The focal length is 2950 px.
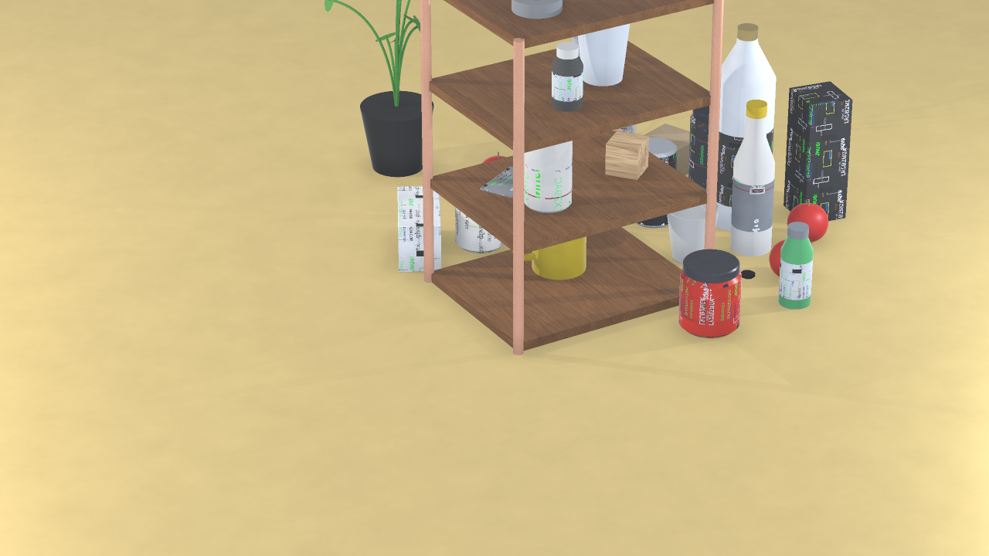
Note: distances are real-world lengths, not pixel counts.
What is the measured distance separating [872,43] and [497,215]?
1.18m

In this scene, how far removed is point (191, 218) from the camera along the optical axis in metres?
4.42

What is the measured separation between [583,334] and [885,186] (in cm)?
66.6

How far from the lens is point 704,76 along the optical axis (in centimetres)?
487.7

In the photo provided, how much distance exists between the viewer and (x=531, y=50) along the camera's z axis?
16.323ft

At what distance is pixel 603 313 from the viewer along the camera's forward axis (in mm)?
4120

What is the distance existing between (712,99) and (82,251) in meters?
0.97

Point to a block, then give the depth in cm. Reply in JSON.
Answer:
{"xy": [627, 155], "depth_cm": 414.3}

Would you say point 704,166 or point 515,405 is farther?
point 704,166

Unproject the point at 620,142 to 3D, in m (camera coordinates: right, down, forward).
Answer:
(0.177, -0.191, 4.152)

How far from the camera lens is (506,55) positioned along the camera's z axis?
495.8 centimetres

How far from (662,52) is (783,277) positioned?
0.91m

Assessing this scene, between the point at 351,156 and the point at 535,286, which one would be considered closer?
the point at 535,286

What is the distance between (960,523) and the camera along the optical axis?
3664 millimetres

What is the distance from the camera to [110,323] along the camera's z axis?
4.13 m

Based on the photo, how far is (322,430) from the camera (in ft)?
12.69

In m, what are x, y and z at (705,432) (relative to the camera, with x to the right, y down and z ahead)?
(0.276, 0.202, 3.861)

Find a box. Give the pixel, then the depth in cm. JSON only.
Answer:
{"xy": [818, 148], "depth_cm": 433.9}
